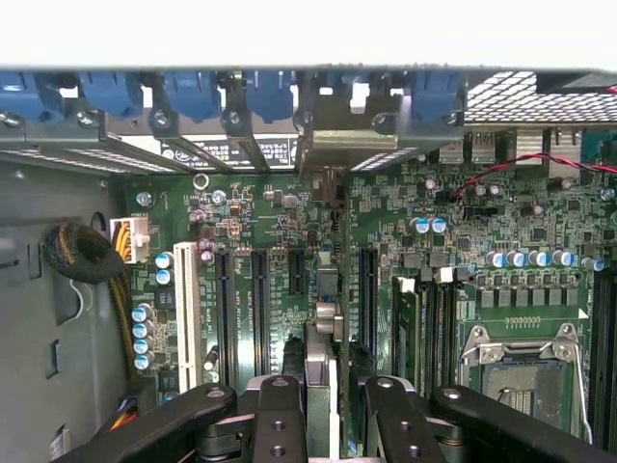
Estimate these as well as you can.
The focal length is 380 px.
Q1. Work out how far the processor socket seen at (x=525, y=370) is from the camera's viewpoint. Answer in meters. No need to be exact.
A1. about 0.23 meters

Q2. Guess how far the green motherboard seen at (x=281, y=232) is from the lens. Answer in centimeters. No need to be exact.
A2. about 22 centimeters

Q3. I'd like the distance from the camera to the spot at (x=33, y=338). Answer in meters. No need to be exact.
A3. about 0.15 meters

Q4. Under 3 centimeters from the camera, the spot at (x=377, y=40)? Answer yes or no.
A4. no

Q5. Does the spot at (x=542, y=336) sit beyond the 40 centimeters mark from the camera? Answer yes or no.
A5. no

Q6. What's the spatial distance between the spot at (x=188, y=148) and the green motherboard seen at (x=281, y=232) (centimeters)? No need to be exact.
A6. about 10 centimeters

